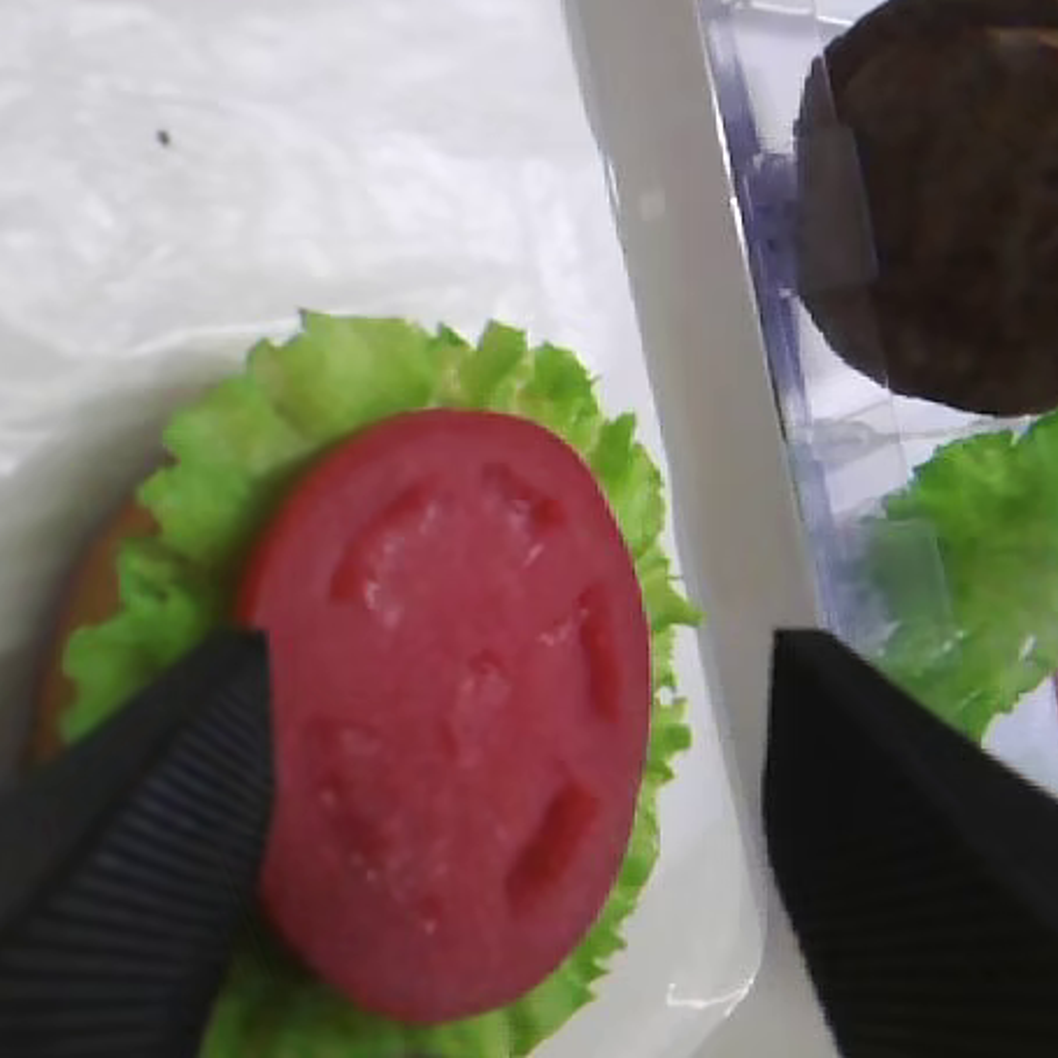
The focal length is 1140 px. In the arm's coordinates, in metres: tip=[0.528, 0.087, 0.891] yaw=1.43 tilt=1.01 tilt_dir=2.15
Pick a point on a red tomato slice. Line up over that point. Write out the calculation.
Red tomato slice: at (459, 710)
Where the gripper would land: (319, 710)
Error right in the image ≈ 0.024 m
Error up in the image ≈ -0.001 m
Image right, in the arm's axes = (cos(yaw), sin(yaw)) = (cos(1.43), sin(1.43)) = (0.140, 0.990)
Image up, in the arm's axes = (-sin(yaw), cos(yaw)) = (-0.990, 0.140)
Move = error right × image right + error up × image up = 0.024 × (0.140, 0.990) + (-0.001) × (-0.990, 0.140) = (0.004, 0.024) m
Goal = tip + move = (0.528, 0.087) + (0.004, 0.024) = (0.532, 0.111) m
Distance to move = √(0.004² + 0.024²) = 0.024 m
Lined up before the move (within 0.02 m)? 0.024 ≥ 0.02, so no
